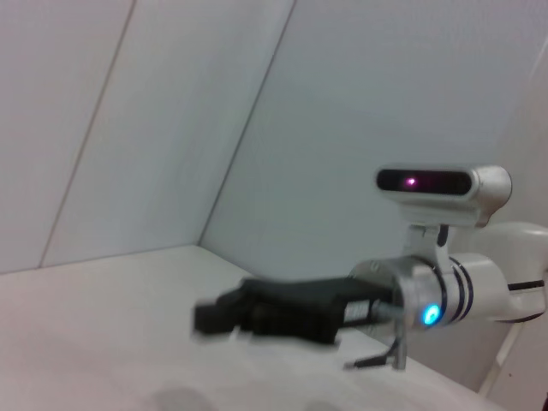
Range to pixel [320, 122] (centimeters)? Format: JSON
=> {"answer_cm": 87.9}
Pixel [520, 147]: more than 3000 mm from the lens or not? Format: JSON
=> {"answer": false}
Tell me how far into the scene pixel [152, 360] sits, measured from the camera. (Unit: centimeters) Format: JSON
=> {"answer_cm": 50.3}
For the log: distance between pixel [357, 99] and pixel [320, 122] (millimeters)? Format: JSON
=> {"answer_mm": 70}
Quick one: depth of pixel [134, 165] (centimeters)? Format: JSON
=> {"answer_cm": 66.0}
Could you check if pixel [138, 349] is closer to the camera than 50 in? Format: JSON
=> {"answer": true}
